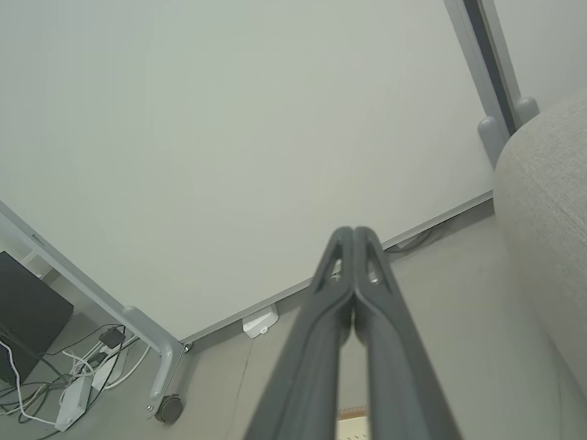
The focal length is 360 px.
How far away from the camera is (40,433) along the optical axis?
4.319 feet

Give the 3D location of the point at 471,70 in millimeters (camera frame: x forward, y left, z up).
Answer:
(619, -325, 279)

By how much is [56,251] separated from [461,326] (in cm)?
91.2

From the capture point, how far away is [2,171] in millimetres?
823

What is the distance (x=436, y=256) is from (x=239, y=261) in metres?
0.469

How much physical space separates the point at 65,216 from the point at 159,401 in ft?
1.591

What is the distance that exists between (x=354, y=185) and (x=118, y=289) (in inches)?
25.46

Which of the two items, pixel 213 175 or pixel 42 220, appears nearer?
pixel 213 175

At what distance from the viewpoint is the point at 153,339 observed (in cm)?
103.2

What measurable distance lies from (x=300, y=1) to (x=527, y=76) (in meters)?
0.436

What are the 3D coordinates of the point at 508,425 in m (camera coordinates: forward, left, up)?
(0.468, -0.306, -0.298)

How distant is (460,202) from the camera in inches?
30.03

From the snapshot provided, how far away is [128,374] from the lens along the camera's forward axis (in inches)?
49.60

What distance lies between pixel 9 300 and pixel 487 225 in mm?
2035

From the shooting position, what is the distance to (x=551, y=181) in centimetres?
30.1

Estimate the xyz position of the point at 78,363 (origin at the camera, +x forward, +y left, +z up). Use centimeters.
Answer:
(147.3, 79.4, -53.6)

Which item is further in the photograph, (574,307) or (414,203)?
(414,203)

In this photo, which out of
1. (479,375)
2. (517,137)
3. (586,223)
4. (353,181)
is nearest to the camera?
(586,223)

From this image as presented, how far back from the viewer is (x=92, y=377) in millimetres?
1369

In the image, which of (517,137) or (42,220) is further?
(42,220)

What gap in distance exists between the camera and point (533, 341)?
53.0cm

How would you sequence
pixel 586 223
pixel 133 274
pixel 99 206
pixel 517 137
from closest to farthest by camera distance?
pixel 586 223 → pixel 517 137 → pixel 99 206 → pixel 133 274

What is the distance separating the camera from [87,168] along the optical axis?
2.630 feet
